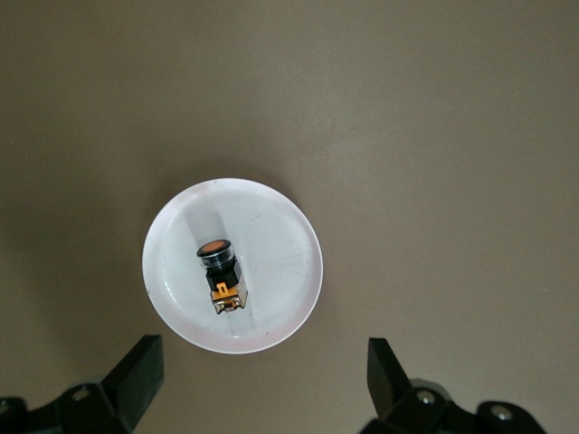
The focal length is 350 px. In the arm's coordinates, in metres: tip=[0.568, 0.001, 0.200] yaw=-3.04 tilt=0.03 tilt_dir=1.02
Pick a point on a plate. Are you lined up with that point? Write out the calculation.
Plate: at (272, 237)
Going straight down, the gripper lands at: (283, 247)
Error right in the image ~ -0.011 m
Error up in the image ~ 0.011 m
Image right, in the arm's axes = (cos(yaw), sin(yaw)) = (cos(-3.04), sin(-3.04)) = (-0.995, -0.101)
Image up, in the arm's axes = (-sin(yaw), cos(yaw)) = (0.101, -0.995)
Move = error right * image right + error up * image up = -0.011 * (-0.995, -0.101) + 0.011 * (0.101, -0.995) = (0.012, -0.010) m
Target = tip + move = (0.568, 0.001) + (0.012, -0.010) = (0.580, -0.009) m
Length of the move = sqrt(0.012**2 + (-0.010)**2) = 0.016 m
Lined up (within 0.02 m)? 0.016 < 0.02, so yes
